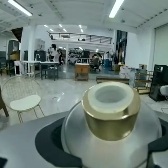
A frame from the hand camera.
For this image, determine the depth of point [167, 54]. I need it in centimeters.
From where the picture was taken, point [167, 54] is about 145.1 cm away.
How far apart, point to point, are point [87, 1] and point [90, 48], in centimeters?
A straight line from point [87, 1] to point [90, 48] would be 459.3 cm long.
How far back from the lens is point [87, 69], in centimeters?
From the viewpoint of this photo, point [87, 69] is 346.4 cm away.
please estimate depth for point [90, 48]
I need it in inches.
In this image, the depth of point [90, 48] is roughly 247.1 in.
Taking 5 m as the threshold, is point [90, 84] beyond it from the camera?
no
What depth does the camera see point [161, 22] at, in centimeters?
Looking through the camera, point [161, 22] is about 123.5 cm away.
